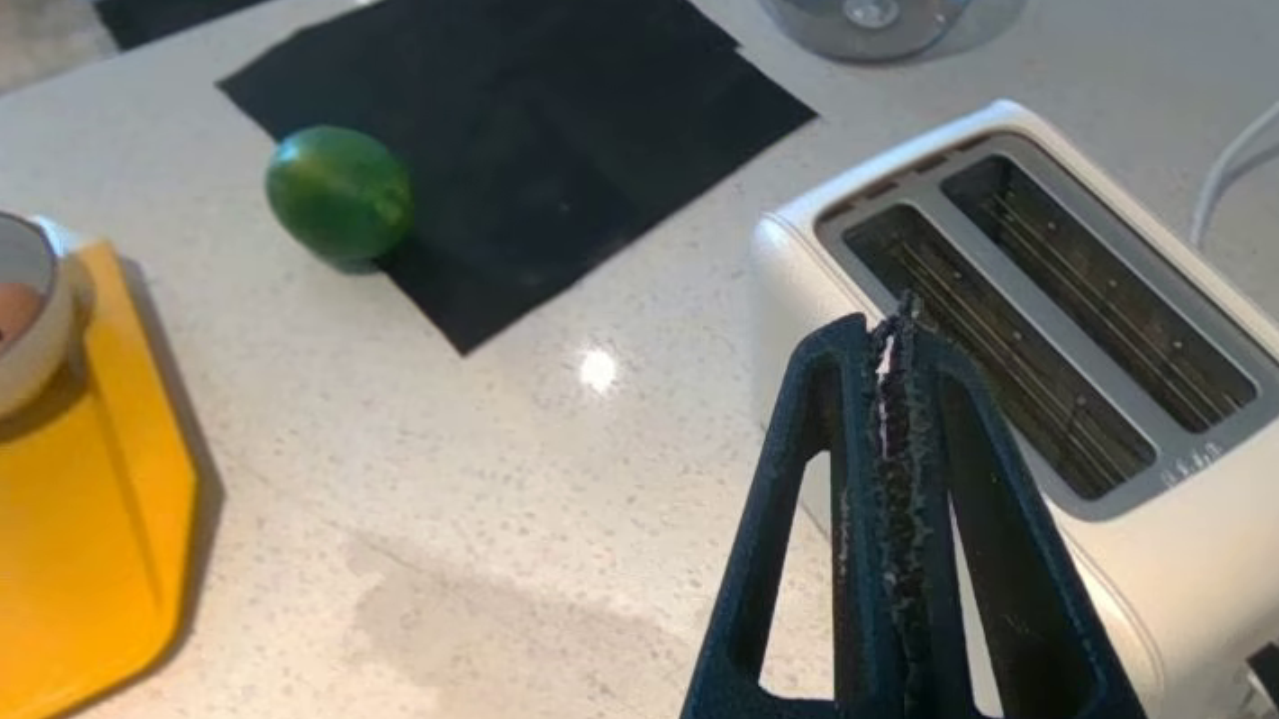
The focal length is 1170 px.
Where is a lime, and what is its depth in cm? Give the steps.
Location: (339, 193)
Endpoints: (267, 194), (411, 194)
Size in pixels = 411 - 267 = 144 px
True size: about 7.0 cm
Distance = focal length * true size / size in pixels = 1170 * 7.0 / 144 = 56.9 cm
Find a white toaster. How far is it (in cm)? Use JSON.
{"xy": [1220, 469], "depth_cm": 34.7}
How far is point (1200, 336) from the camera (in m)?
0.377
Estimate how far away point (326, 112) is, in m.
0.688
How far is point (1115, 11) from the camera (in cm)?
72.3
